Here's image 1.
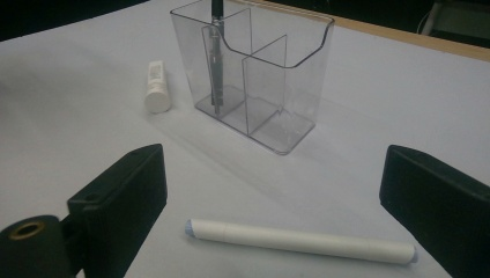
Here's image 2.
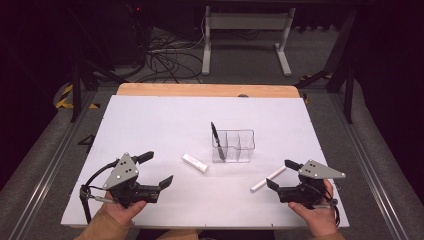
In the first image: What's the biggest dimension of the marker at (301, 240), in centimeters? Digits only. 14.4
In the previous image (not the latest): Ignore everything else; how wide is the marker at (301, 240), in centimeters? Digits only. 1.2
